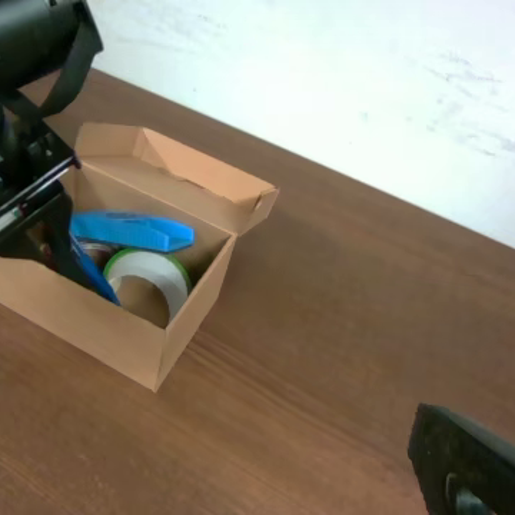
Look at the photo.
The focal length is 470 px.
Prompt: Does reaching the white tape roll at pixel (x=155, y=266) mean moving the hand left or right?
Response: Left.

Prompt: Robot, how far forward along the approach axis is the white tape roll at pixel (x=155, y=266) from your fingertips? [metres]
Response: 0.341 m.

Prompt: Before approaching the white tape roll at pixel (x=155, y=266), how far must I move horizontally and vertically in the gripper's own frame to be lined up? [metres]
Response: 0.040 m left, 0.129 m down.

